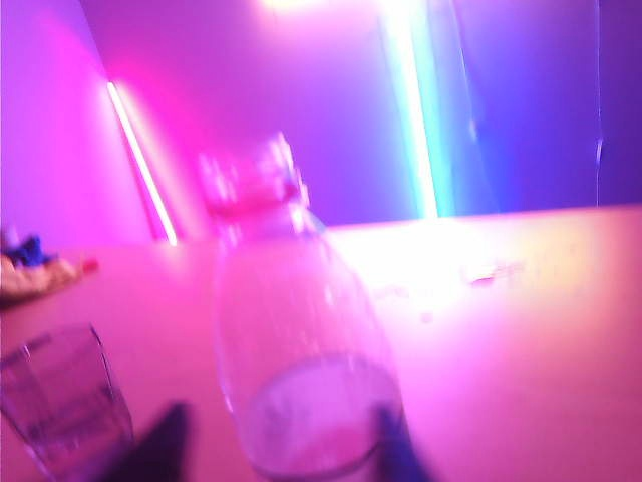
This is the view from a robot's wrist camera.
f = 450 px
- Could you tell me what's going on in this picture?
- A blurry close-up shows a clear bottle and an empty-looking glass on a table, with dark gripper tips at the bottom edge and glowing pink and blue light tubes on the wall behind.
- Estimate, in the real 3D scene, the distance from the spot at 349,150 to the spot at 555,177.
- around 0.80 m
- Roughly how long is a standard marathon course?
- A marathon is about 42.2 kilometres long.
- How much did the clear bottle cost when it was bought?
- The photo doesn't show what the bottle cost, so I can't tell.
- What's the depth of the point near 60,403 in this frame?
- around 0.33 m
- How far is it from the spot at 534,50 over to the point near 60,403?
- around 1.64 m
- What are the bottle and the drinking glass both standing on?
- a flat tabletop
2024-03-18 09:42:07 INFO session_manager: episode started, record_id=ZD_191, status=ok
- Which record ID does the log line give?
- ZD_191
